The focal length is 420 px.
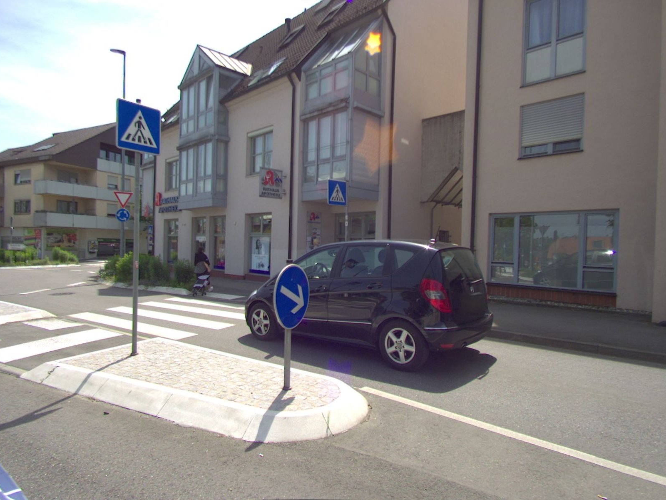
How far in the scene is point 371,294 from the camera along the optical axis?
5201mm

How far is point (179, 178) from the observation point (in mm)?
21451

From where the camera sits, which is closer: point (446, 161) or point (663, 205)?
point (663, 205)

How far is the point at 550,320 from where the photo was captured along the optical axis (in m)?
8.04

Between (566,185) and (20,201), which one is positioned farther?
(20,201)

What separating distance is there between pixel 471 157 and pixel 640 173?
5.64 meters

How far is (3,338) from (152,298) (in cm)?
559

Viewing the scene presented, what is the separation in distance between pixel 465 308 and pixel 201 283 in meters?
9.36

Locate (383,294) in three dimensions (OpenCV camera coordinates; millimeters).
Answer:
(608, 531, 5112)

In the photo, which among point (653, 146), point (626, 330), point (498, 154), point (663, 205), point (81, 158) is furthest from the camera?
point (81, 158)

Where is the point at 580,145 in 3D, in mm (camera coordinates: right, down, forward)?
(5877, -2425, 10262)

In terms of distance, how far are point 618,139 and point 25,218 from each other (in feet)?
149

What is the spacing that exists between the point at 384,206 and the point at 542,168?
16.4 ft

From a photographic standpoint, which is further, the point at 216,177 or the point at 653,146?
the point at 216,177

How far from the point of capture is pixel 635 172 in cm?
950

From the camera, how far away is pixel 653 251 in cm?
927

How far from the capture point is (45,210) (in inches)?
1444

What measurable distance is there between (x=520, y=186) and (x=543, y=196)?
0.63 m

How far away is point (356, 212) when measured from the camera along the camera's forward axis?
15168mm

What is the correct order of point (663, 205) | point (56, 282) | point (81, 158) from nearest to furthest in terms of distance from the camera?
point (663, 205) < point (56, 282) < point (81, 158)

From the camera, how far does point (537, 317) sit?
830 cm

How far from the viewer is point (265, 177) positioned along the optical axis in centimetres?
1454

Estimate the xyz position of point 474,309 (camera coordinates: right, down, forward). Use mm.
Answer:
(1658, 684, 5015)
